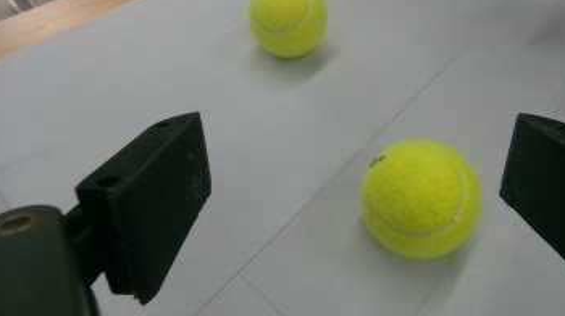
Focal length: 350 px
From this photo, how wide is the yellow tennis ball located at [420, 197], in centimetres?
6 centimetres

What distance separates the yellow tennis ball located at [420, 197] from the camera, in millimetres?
170 millimetres

